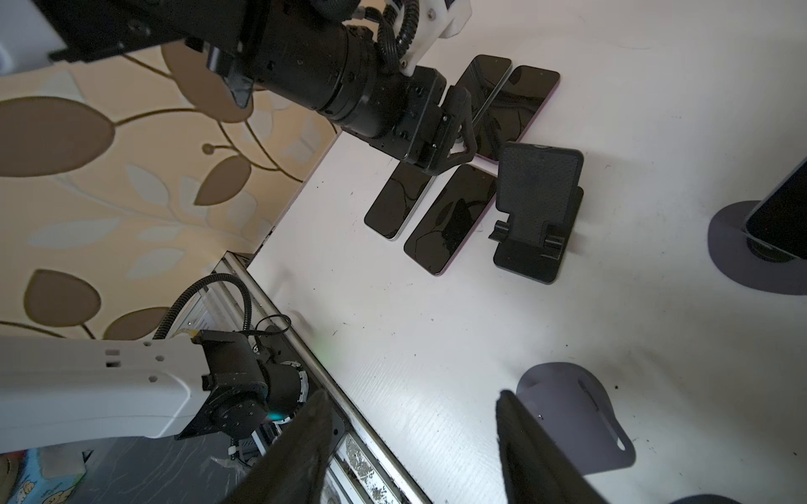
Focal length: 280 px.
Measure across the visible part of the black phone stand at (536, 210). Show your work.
True size ≈ 13.7 cm
Edge pixels: (527, 277), (545, 146)
Apparent size = sqrt((545 - 527)^2 + (277 - 146)^2) = 132 px
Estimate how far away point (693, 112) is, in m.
0.311
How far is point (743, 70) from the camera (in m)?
0.306
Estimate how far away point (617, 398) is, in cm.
25.5
